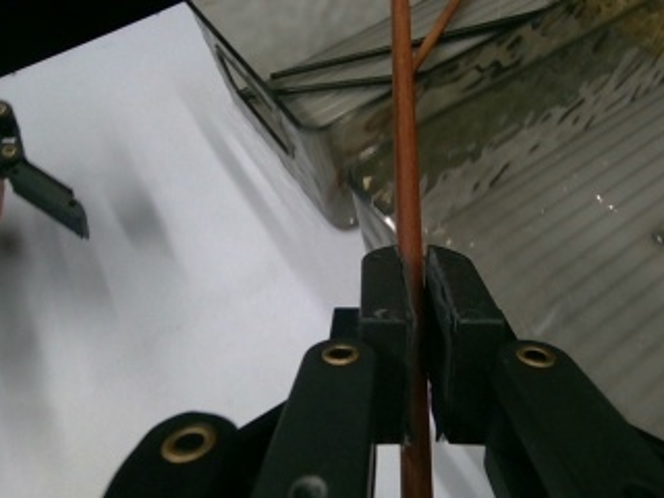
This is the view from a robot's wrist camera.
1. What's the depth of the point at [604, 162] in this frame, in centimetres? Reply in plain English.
The camera sees the point at [604, 162] at a depth of 24.1 cm.
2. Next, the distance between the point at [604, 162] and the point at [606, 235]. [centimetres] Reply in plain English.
The vector from the point at [604, 162] to the point at [606, 235] has a length of 5.0 cm.
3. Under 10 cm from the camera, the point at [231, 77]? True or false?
False
